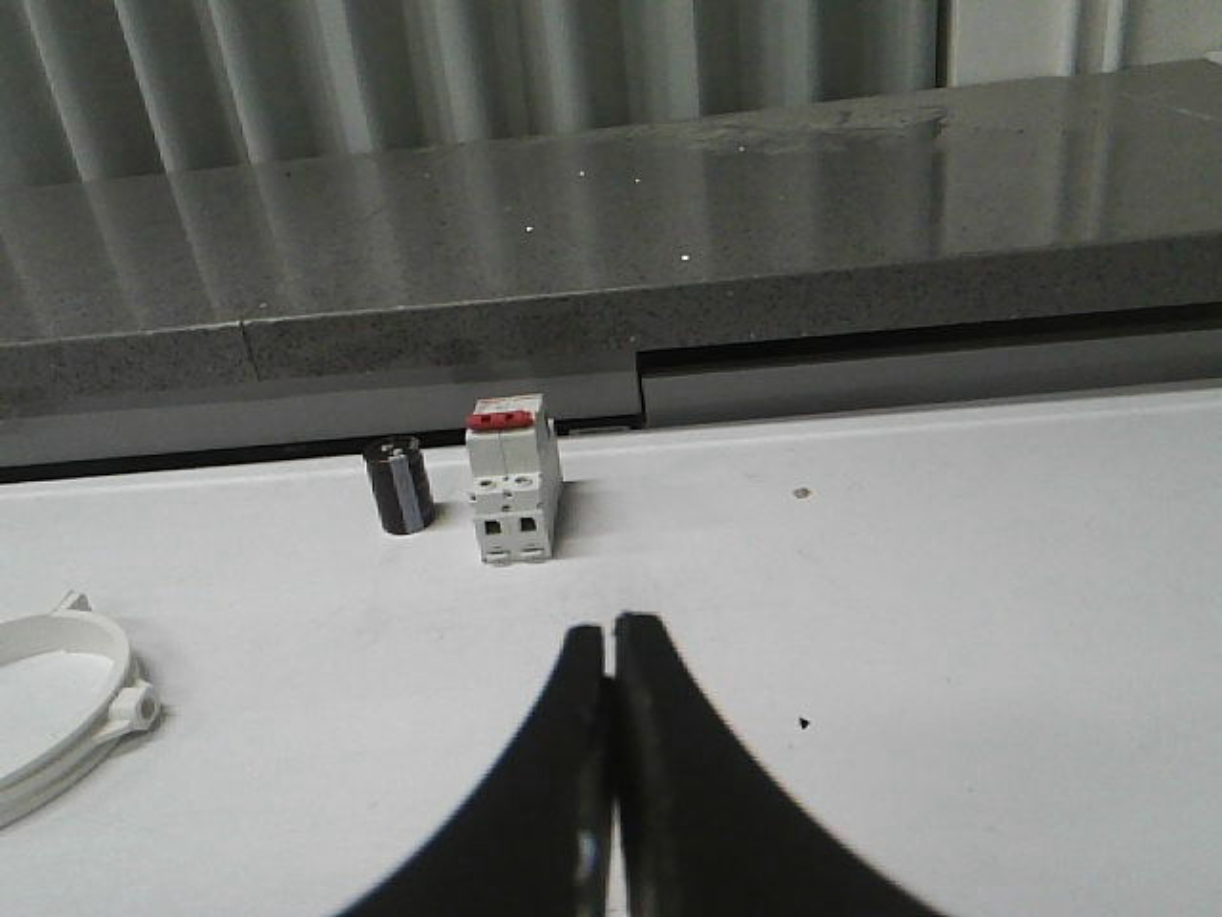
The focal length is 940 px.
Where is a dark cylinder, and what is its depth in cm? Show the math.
Location: (392, 459)
Endpoints: (388, 438), (411, 531)
Span in the image = √((411 − 388)² + (531 − 438)²) = 96 px
True span ≈ 5.1 cm
Depth = focal length × true span ÷ span in the image = 940 × 5.1 ÷ 96 = 49.9 cm
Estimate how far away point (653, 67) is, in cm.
103.2
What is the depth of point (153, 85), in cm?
105.7
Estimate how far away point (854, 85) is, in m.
1.049
